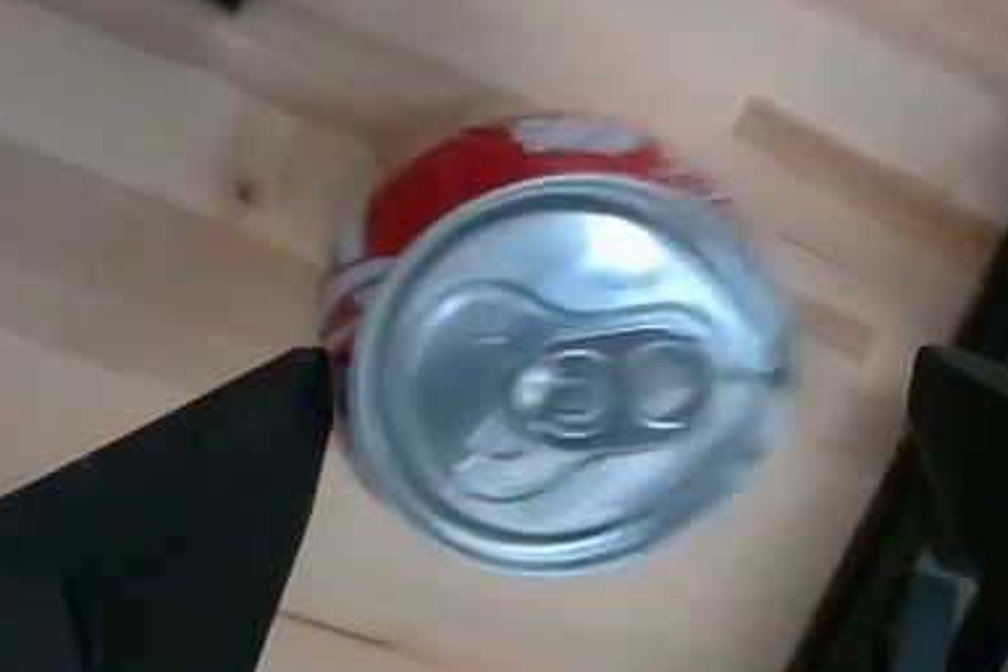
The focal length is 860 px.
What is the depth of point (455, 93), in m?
0.22
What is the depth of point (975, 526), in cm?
9.4
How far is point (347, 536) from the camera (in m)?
0.23
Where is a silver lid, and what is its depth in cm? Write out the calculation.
Position in the image: (568, 381)
Endpoints: (367, 316), (768, 431)
Span in the image = sqrt((768 - 367)^2 + (431 - 316)^2) = 417 px
Actual span: about 5.2 cm
Distance from the camera = focal length * actual span / span in the image = 860 * 5.2 / 417 = 10.7 cm
